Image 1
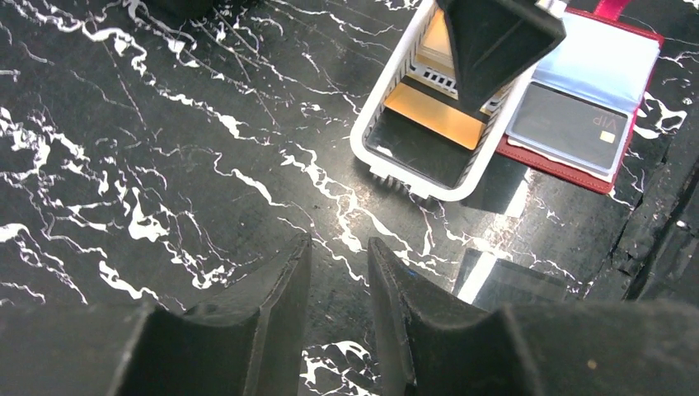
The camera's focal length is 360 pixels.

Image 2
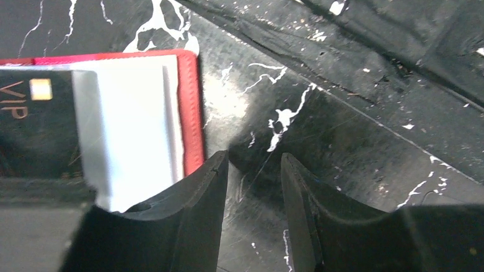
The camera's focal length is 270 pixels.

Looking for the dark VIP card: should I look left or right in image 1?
right
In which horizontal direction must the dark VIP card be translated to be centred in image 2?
right
